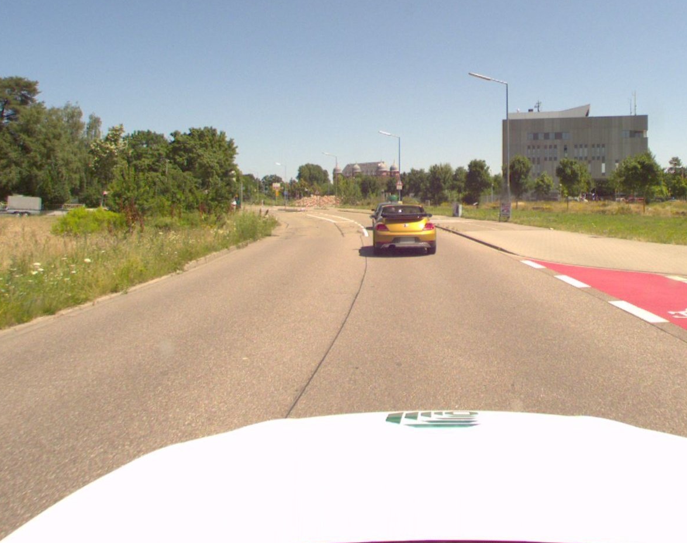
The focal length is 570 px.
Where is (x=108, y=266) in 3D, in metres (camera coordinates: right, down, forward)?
(-4.30, -0.16, 11.51)

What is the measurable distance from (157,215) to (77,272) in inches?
537

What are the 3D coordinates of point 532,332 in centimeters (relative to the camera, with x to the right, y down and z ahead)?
(223, 70, 651)

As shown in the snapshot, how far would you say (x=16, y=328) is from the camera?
8.10 m

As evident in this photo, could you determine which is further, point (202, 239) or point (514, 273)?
point (202, 239)

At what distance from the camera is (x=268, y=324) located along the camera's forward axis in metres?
7.65

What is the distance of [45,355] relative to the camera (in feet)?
22.0

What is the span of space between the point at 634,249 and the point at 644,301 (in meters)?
7.64

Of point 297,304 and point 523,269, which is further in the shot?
point 523,269

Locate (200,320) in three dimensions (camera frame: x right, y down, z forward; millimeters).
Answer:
(-1869, 615, 8254)

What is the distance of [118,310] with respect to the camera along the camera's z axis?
9.30m

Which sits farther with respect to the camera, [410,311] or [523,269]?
[523,269]

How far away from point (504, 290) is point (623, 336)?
367 cm

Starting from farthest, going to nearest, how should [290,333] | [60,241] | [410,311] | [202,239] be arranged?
1. [202,239]
2. [60,241]
3. [410,311]
4. [290,333]

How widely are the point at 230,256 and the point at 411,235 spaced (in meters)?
5.94

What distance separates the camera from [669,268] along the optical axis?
36.9 ft

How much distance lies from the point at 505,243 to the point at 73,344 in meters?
14.0

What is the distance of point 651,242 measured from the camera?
53.5 feet

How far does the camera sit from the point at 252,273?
13.3 m

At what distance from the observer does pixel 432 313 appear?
7.88 metres

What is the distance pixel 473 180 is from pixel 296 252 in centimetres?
6216

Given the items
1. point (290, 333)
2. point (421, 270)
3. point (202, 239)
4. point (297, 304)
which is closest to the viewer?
point (290, 333)

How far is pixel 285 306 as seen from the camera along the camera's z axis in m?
8.99
